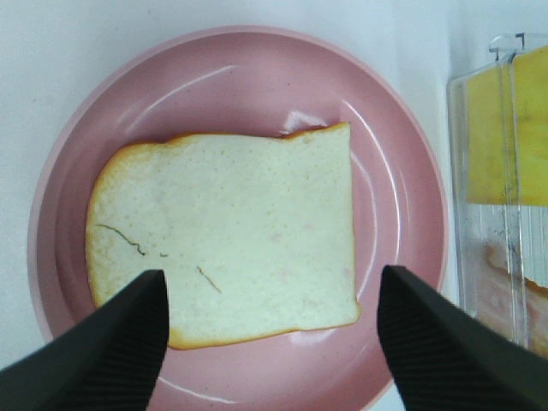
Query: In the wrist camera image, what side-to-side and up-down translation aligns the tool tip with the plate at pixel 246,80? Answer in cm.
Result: Left by 1.2 cm; up by 4.6 cm
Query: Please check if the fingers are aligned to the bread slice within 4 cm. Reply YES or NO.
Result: YES
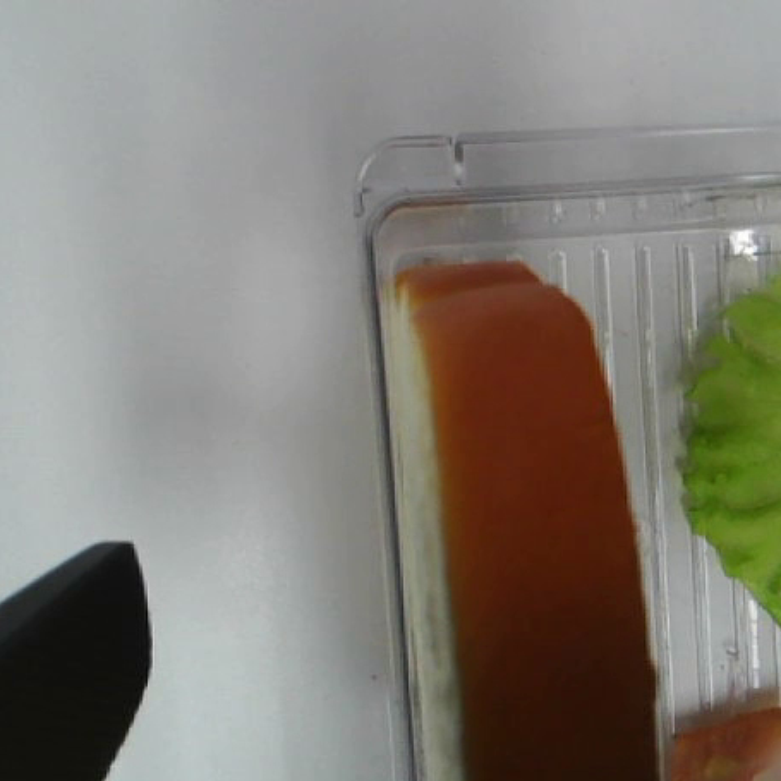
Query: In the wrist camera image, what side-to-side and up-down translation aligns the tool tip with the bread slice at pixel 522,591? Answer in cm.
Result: Right by 0.4 cm; up by 2.5 cm
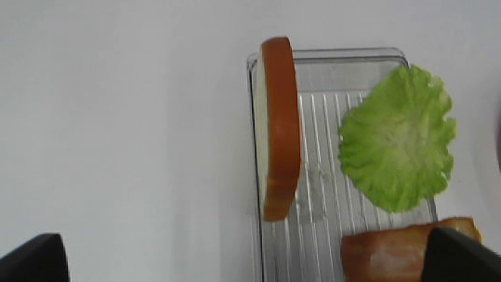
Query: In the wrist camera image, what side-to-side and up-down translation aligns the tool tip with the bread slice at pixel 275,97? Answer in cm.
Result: Right by 2.1 cm; up by 0.0 cm
